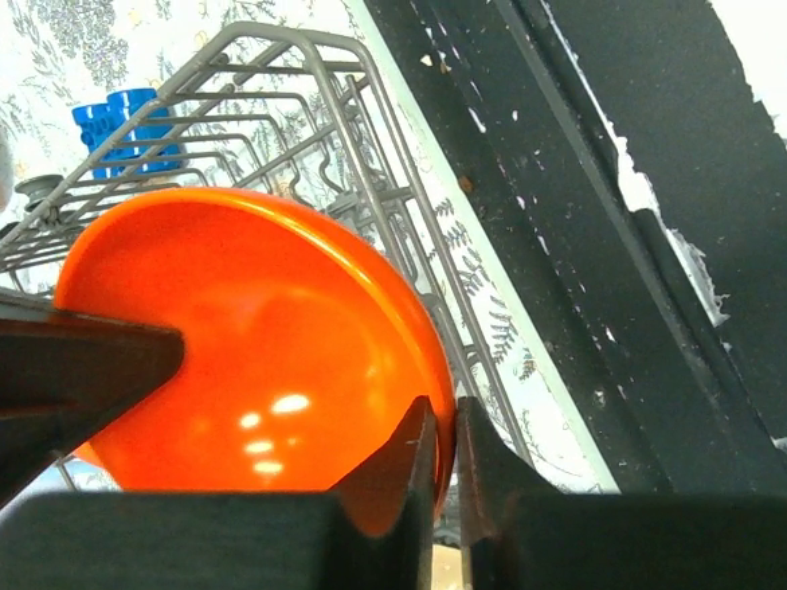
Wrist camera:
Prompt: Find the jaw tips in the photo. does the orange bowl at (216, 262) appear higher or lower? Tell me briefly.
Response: The orange bowl at (216, 262) is higher in the photo.

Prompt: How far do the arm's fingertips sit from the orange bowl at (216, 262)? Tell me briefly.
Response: Straight-line range from the fingertips to the orange bowl at (216, 262): 7.3 cm.

